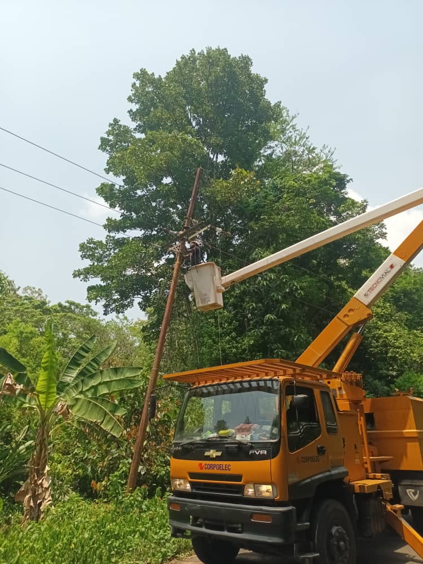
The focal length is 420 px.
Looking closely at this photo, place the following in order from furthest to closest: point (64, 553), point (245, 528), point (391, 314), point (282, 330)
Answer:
point (391, 314)
point (282, 330)
point (64, 553)
point (245, 528)

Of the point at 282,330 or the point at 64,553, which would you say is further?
the point at 282,330

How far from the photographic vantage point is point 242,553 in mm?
6734

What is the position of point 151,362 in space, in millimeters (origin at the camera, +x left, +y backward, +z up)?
(2629, -18234, -3518)

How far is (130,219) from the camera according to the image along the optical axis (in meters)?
22.4

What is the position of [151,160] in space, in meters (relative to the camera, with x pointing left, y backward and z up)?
(2.93, -20.34, 5.94)

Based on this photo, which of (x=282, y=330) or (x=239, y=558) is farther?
(x=282, y=330)

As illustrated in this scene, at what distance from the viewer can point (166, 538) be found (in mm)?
6816

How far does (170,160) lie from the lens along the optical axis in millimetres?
20078

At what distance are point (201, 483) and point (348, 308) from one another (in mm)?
4579

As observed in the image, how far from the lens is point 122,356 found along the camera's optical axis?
848 inches

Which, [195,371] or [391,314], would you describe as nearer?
[195,371]

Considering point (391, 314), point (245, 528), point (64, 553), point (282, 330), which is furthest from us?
point (391, 314)

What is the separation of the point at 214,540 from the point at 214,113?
21.3 metres

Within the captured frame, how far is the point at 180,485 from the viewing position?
5473 mm

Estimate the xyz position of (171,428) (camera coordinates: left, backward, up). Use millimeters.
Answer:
(1052, -11023, -3873)

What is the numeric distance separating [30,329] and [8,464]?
14.1 meters

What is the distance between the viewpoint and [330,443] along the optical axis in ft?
18.1

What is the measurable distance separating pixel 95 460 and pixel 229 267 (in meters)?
10.0

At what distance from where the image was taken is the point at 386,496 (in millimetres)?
6133

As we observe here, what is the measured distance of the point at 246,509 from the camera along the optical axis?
4.61m

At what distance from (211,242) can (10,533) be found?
1462 cm

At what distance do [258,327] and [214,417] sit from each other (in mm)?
11813
